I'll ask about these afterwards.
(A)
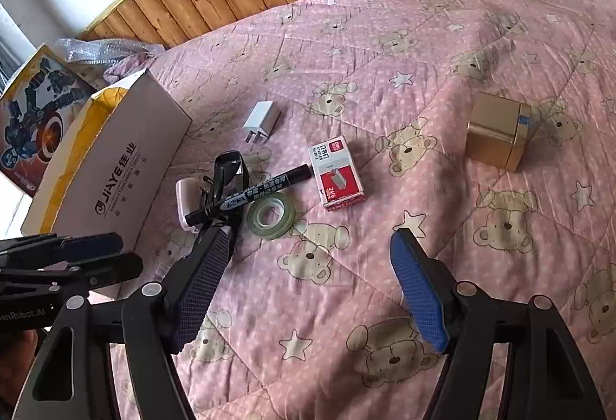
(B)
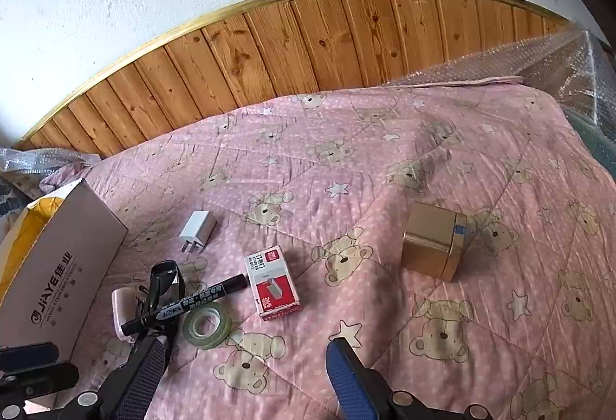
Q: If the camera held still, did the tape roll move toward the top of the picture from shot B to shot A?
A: yes
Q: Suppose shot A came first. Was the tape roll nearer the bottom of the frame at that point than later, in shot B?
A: no
